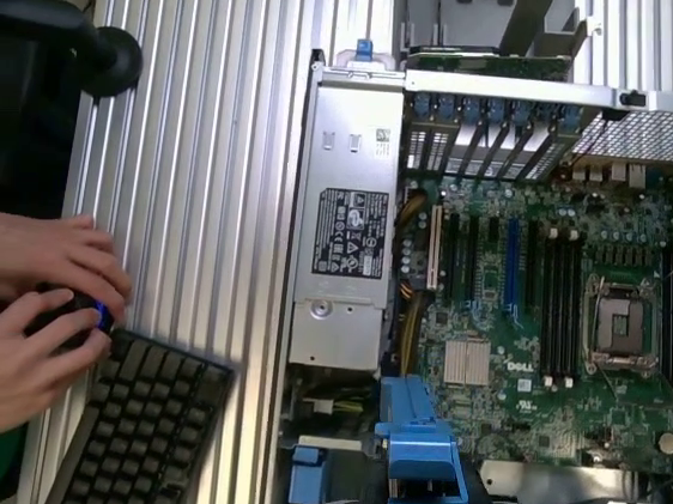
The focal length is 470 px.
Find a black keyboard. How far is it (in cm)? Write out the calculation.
Position in the image: (121, 443)
Endpoints: (70, 449), (181, 495)
Size in the image = sqrt((181 - 70)**2 + (495 - 449)**2) = 120 px
Actual size ~ 11.9 cm
Distance = focal length * actual size / size in the image = 470 * 11.9 / 120 = 46.6 cm
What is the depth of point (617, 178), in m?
0.472
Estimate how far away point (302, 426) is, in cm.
35.7
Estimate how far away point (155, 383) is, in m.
0.460
